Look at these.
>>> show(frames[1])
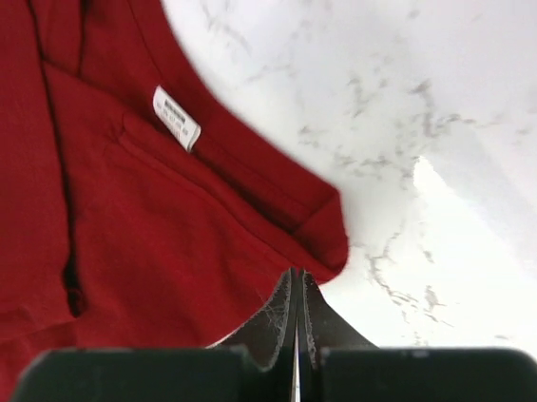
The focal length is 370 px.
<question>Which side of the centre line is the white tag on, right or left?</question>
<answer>left</answer>
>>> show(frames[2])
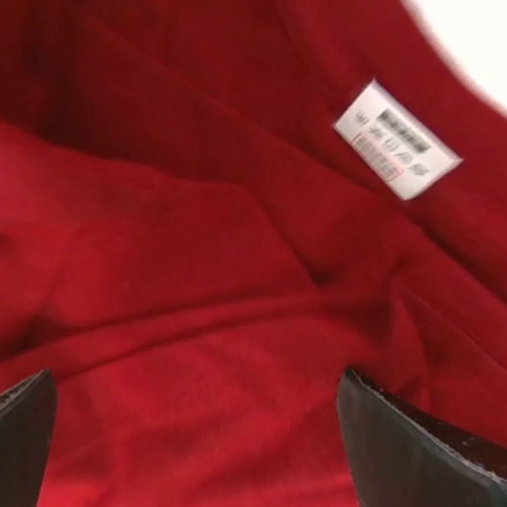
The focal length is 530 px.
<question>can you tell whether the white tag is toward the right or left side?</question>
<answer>right</answer>
